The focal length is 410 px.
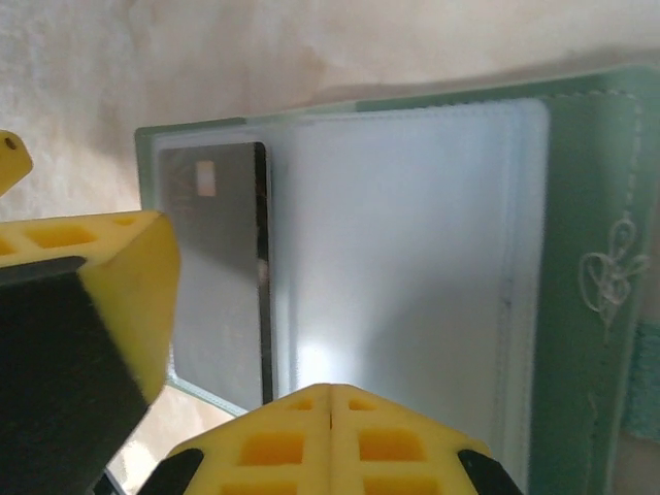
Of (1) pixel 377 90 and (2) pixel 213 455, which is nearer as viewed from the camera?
(2) pixel 213 455

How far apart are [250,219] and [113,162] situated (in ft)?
0.35

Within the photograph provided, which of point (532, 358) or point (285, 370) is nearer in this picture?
point (532, 358)

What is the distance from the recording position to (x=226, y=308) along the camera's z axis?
0.14 meters

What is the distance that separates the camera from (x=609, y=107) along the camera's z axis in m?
0.07

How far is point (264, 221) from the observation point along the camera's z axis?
0.12 m

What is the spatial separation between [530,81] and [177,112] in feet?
0.41

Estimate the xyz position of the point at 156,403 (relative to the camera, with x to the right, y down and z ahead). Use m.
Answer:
(-0.086, 0.075, 0.198)

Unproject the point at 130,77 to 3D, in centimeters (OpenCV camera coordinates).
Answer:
(-8.5, -7.5, 17.2)

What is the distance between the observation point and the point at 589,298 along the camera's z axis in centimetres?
7.5

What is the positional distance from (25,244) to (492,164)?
8.7 cm

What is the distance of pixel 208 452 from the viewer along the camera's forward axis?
0.209 feet

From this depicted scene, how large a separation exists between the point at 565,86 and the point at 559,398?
6.0 centimetres

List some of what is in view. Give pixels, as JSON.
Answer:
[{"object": "clear sleeve", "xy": [402, 258]}]

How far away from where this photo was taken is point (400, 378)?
0.342 ft

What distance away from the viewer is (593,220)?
0.07m

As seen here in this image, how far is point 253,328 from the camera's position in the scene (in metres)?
0.13

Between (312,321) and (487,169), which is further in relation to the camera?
(312,321)
